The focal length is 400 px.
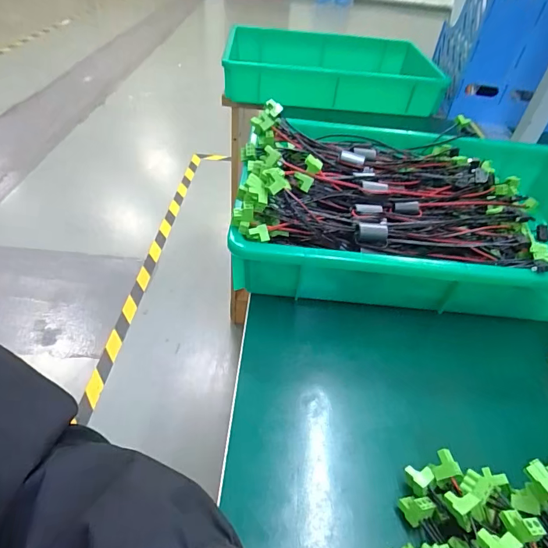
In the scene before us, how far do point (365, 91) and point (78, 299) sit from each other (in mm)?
1255

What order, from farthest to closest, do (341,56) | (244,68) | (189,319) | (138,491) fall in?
1. (189,319)
2. (341,56)
3. (244,68)
4. (138,491)

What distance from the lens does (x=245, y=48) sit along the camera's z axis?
0.99 m

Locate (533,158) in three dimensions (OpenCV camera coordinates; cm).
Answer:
(36.6, -16.3, 56.1)

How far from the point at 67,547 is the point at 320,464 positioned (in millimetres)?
171

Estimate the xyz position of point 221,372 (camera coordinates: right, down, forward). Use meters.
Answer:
(-0.169, 0.321, 1.292)

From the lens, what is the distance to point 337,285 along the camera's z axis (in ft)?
1.30

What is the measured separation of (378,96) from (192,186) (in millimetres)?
1706

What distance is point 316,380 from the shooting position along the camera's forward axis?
0.35 m

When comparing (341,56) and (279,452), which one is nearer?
(279,452)

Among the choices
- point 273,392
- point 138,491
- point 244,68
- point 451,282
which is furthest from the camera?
point 244,68

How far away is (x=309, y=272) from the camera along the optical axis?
37.2 cm

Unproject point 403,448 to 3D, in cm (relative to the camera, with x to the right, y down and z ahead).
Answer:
(10.3, 13.9, 31.7)

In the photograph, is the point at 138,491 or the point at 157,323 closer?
the point at 138,491

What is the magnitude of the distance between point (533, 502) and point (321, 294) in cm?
23.4

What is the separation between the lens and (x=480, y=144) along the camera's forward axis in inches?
22.38

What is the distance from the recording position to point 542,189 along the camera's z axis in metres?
0.55

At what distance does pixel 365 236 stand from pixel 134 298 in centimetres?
133.9

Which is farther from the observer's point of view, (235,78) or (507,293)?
(235,78)

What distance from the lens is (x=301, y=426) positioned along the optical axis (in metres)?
0.32

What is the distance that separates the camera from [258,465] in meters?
0.29

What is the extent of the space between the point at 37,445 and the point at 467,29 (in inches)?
39.34

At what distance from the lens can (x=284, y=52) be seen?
1.02 metres
